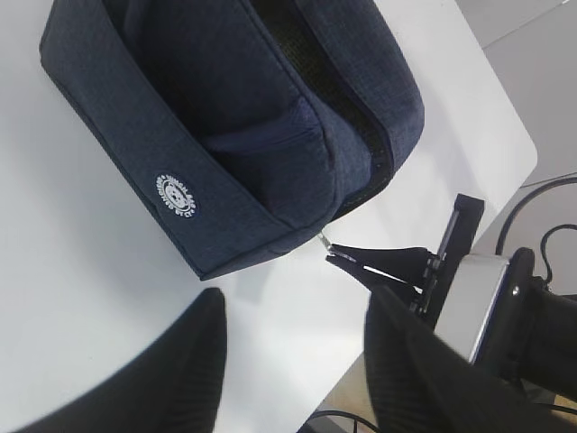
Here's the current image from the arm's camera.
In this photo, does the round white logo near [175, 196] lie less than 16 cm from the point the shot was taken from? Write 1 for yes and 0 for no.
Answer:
0
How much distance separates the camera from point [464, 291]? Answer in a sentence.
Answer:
That's 24.0 cm.
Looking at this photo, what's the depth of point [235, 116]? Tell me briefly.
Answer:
About 24.4 cm from the camera.
